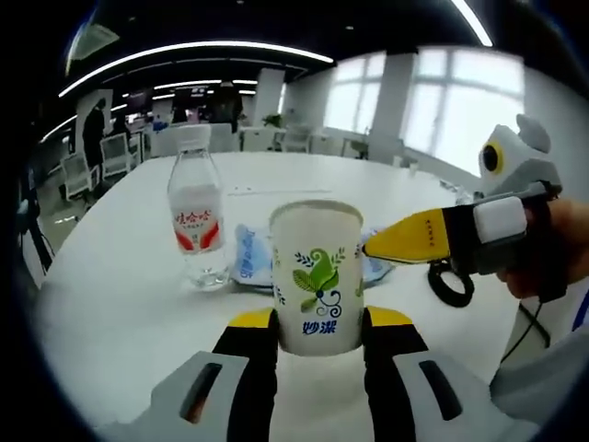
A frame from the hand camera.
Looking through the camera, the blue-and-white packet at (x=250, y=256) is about 24.9 cm away.
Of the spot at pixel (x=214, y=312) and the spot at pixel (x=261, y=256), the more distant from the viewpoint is the spot at pixel (x=261, y=256).
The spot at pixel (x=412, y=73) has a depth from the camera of 194.4 cm.
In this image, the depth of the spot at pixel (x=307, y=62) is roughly 364.2 cm.
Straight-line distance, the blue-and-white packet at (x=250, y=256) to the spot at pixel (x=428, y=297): 26.4 cm.
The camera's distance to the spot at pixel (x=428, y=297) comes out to 24.4 cm.
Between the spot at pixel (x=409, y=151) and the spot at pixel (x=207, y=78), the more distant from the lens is the spot at pixel (x=207, y=78).
